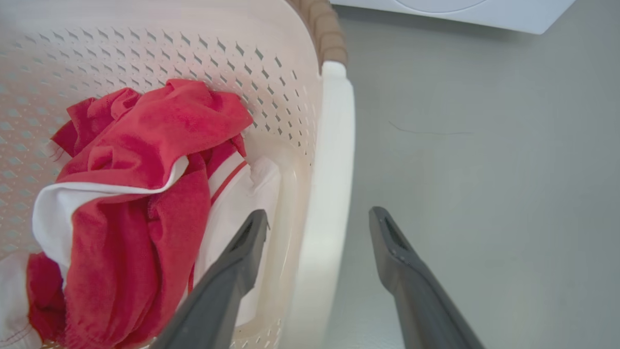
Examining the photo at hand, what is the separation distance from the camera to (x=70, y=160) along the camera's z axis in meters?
0.20

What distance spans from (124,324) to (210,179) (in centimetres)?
9.1

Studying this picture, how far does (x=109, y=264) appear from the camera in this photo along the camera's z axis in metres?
0.13

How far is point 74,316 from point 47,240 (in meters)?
0.04

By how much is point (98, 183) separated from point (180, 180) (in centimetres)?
3.7

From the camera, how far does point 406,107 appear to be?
0.23 metres

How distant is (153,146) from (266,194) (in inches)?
3.16

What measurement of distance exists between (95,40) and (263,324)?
225 millimetres

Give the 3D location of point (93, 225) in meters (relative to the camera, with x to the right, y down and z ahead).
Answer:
(-0.107, 0.026, 0.123)

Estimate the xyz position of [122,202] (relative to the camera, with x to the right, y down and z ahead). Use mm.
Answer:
(-101, 15, 135)

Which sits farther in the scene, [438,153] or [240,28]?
[438,153]

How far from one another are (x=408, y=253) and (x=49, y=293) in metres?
0.19

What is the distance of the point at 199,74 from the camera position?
0.16 meters

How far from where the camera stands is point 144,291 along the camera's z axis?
0.14m

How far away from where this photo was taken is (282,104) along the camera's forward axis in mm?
152

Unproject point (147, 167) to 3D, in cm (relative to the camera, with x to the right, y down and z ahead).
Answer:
(-8.4, -0.3, 12.9)

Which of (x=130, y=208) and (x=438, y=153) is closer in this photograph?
(x=130, y=208)

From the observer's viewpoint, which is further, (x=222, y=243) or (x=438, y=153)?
(x=438, y=153)

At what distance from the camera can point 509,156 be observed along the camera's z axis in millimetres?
211

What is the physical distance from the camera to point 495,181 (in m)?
0.21

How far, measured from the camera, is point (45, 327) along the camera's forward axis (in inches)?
5.21
